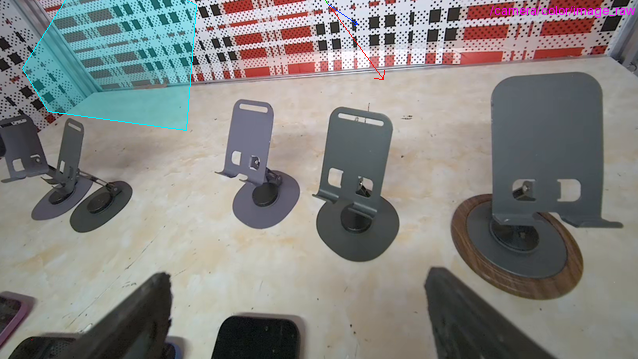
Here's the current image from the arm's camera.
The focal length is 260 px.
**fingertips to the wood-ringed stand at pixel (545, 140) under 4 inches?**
No

